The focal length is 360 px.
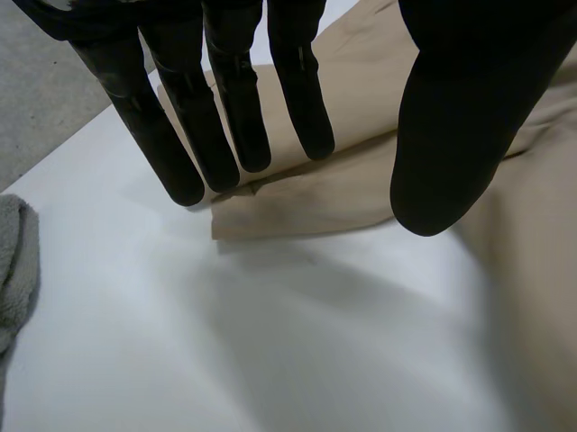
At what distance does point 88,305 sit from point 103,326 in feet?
0.090

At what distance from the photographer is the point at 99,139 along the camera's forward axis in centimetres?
47.7

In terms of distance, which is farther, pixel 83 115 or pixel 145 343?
pixel 83 115

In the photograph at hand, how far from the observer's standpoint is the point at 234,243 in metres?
0.229

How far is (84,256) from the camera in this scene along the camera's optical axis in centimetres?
28.1

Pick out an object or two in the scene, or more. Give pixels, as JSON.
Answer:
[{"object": "shorts", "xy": [306, 193]}]

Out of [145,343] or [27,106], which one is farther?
[27,106]

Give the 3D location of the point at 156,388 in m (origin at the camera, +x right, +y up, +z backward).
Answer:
(-0.068, -0.088, -0.181)

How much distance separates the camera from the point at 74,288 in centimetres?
25.6

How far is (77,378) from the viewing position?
202 mm

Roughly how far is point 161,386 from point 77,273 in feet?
0.447

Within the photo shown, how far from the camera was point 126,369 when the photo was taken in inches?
7.67

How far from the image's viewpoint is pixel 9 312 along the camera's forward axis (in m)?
0.243

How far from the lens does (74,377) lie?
20.3 centimetres

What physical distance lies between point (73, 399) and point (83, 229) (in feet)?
0.529

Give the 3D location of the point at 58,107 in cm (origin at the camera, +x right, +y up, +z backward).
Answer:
(-34.6, 16.7, -52.4)

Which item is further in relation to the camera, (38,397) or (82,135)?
(82,135)

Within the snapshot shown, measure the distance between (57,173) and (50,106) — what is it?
14.0 cm
